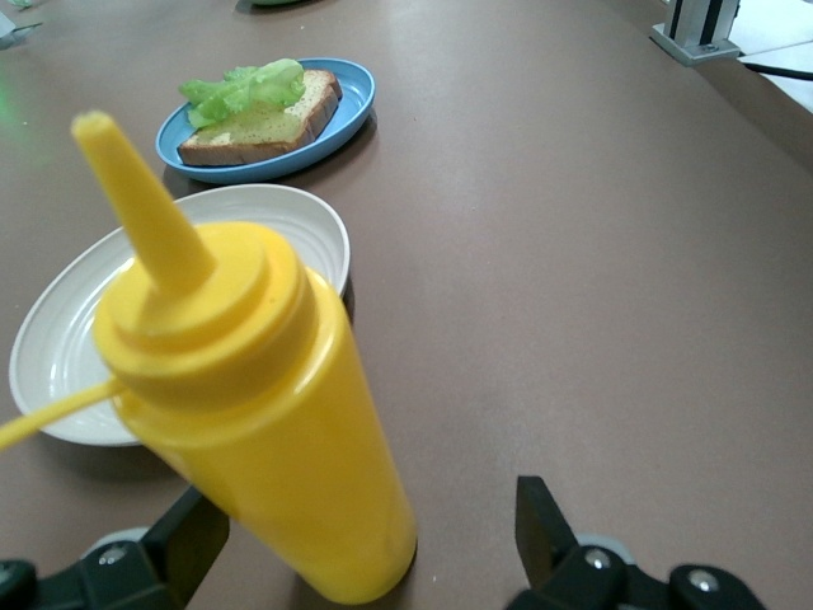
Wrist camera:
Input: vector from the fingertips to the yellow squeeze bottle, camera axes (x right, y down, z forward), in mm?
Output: (-18, -54, -87)
